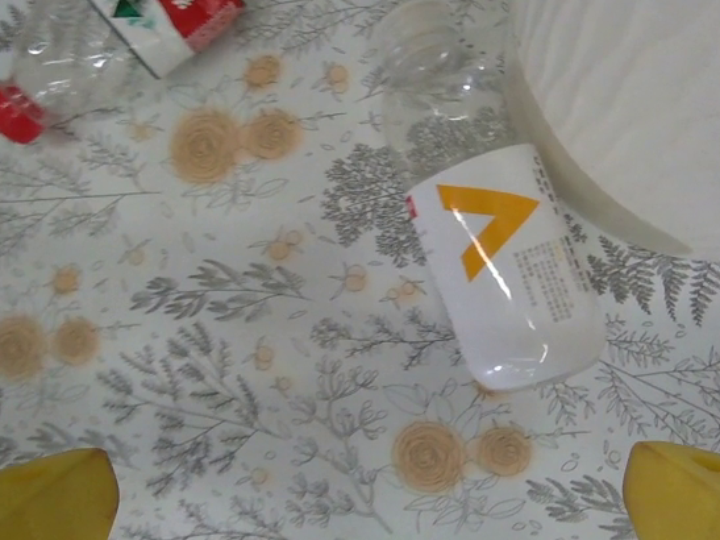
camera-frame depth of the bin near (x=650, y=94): 13.2 cm
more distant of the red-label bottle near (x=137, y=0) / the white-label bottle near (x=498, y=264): the red-label bottle
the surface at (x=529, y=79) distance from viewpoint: 21.6 cm
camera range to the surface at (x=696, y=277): 26.6 cm
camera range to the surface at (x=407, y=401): 28.3 cm
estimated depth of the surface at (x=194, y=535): 29.6 cm
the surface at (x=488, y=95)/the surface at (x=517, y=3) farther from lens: the surface at (x=488, y=95)
